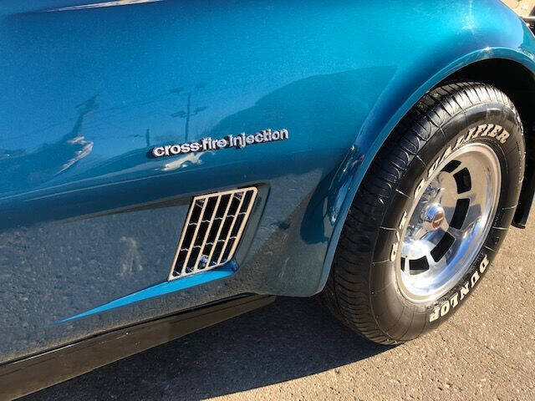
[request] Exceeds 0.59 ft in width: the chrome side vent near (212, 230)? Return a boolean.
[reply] False
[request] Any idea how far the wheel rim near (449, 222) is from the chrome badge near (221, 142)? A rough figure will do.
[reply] 3 ft
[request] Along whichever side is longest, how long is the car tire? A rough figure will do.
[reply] 2 ft
